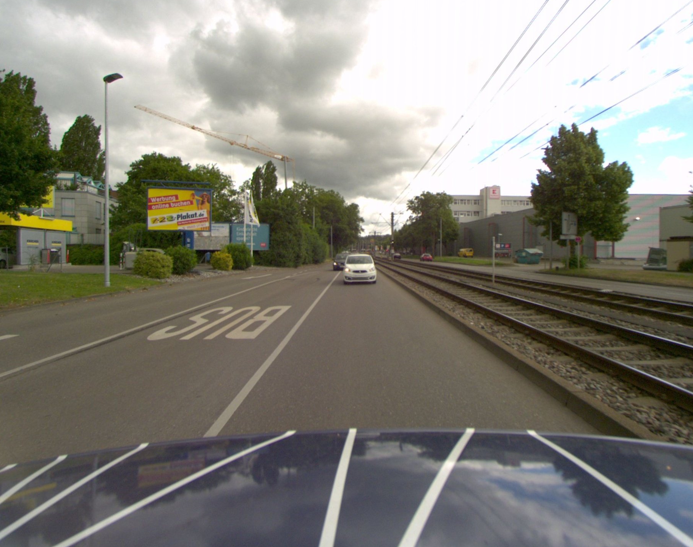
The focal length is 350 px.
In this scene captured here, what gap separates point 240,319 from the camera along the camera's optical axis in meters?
9.30

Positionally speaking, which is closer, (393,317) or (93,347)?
(93,347)

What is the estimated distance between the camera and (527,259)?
150 ft

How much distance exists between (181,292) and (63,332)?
7346 mm

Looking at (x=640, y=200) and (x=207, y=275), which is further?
(x=640, y=200)

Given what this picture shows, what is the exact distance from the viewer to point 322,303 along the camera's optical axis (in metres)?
11.6

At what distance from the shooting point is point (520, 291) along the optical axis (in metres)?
13.3

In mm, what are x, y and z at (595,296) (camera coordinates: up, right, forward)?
(-743, 8331, 11531)

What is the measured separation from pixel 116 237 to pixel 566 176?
39486 millimetres

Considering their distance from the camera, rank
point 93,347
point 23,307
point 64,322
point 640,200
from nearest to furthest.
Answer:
point 93,347 → point 64,322 → point 23,307 → point 640,200

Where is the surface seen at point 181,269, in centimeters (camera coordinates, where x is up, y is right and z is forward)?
(27, -897, 1918)

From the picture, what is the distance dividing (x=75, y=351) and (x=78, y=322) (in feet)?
9.37

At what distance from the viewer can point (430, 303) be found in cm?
1008

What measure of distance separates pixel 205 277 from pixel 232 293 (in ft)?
21.5

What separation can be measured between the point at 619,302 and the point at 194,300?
46.0 ft

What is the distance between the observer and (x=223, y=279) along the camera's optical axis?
2195 centimetres

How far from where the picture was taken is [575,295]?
12.5 metres

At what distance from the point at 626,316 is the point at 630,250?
166 feet

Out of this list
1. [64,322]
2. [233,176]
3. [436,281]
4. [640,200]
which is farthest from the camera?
[233,176]

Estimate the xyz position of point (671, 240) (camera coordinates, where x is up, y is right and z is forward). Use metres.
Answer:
(2.51, 24.16, 25.22)

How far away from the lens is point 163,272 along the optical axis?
17300 millimetres

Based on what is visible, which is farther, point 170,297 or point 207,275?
point 207,275

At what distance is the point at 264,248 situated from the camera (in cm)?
3567
